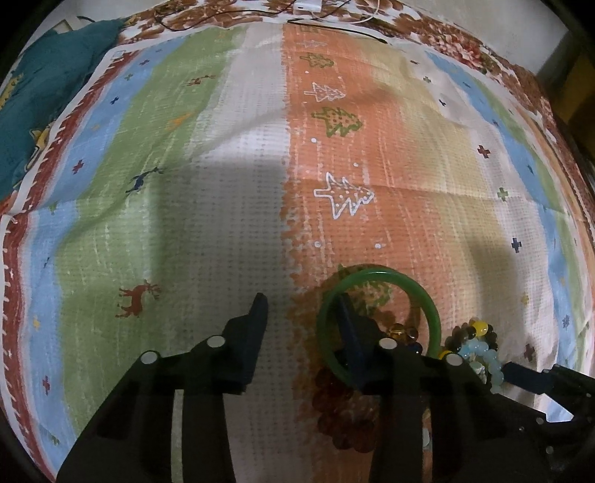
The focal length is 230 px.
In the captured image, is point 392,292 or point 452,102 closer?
point 392,292

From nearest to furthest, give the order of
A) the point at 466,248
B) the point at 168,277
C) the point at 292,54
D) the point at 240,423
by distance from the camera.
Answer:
the point at 240,423
the point at 168,277
the point at 466,248
the point at 292,54

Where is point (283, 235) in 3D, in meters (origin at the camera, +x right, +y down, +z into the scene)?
(-0.011, -0.006, 0.139)

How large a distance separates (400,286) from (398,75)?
30.3 cm

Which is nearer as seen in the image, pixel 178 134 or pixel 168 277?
pixel 168 277

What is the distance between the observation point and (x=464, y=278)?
14.0 centimetres

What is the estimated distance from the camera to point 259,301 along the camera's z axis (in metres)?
0.110

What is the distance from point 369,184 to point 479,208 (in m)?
0.120

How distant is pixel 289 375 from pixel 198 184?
12.8 centimetres

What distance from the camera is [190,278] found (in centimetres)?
12.3

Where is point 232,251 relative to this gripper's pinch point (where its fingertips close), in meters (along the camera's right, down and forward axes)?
(-0.040, -0.031, 0.000)

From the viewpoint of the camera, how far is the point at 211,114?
16.6cm

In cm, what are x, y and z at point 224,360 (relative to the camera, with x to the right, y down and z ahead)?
(-2.8, 4.2, 7.3)

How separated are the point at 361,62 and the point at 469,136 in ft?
0.568

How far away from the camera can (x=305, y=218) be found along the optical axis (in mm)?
144

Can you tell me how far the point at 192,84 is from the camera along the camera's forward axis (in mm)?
188

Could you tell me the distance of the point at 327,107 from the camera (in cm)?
16.9

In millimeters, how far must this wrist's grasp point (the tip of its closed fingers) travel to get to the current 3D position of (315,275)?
19

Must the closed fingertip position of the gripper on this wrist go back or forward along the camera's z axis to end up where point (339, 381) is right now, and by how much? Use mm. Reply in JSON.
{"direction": "back", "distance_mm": 23}

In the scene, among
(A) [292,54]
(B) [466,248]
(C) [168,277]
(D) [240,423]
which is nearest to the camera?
(D) [240,423]

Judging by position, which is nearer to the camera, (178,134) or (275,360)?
(275,360)

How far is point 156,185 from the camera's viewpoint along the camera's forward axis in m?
0.122

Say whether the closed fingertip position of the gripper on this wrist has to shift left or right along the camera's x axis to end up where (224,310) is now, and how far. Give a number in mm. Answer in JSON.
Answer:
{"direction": "left", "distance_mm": 43}

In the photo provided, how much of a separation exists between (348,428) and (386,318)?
71 mm

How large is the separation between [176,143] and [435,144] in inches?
9.23

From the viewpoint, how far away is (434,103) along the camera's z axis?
0.229m

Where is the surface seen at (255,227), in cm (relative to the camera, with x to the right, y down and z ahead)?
(-2.8, -1.1, 13.8)
